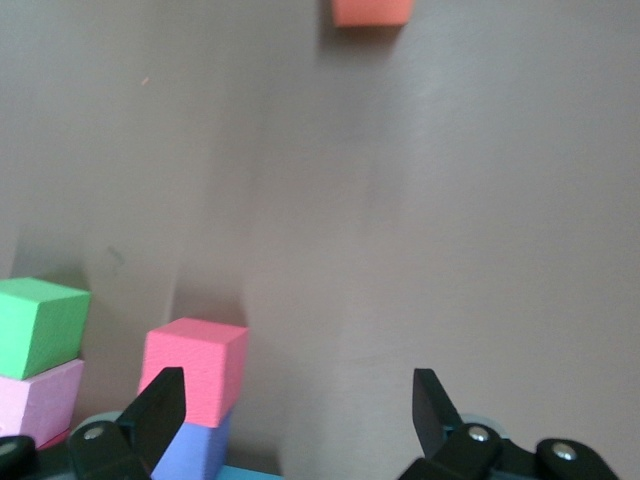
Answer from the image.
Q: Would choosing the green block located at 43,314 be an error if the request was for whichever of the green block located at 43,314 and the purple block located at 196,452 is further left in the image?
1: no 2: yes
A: 1
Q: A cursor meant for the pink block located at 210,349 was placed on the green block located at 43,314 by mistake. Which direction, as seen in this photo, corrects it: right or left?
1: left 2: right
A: 2
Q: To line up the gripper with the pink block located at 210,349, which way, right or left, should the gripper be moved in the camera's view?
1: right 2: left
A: 2
